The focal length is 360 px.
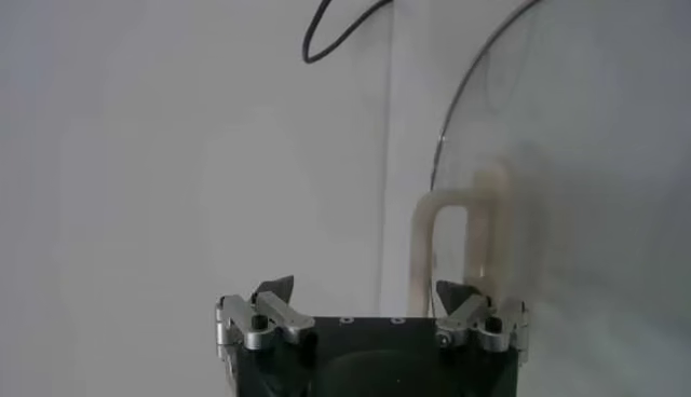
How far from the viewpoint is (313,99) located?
1.465 ft

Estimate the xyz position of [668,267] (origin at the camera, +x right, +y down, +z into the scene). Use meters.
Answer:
(0.114, 0.024, 0.125)

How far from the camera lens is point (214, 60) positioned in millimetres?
419

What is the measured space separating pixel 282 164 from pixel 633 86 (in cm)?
38.1

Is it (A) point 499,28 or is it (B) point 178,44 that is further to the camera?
(B) point 178,44

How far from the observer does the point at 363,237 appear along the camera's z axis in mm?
506

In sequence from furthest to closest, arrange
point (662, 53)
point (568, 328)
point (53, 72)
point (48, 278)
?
point (48, 278)
point (53, 72)
point (568, 328)
point (662, 53)

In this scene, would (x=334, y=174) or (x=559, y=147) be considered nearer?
(x=559, y=147)

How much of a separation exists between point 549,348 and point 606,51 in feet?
0.466

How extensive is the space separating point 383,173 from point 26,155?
17.09 inches

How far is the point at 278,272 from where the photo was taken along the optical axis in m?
0.502

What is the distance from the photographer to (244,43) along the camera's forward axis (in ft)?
1.374

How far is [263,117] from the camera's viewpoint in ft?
1.455

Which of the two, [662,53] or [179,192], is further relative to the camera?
[179,192]

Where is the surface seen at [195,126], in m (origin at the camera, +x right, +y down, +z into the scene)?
(-0.186, -0.090, 0.435)

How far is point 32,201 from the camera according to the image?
42.8 cm

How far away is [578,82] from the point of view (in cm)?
16.0

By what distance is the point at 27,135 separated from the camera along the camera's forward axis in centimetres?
41.0

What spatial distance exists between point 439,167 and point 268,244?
277mm

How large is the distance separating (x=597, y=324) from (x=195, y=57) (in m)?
0.447

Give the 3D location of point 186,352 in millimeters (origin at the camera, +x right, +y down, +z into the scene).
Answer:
(-235, 222, 515)

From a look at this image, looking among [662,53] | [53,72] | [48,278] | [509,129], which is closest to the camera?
[662,53]

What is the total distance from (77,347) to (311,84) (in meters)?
0.480
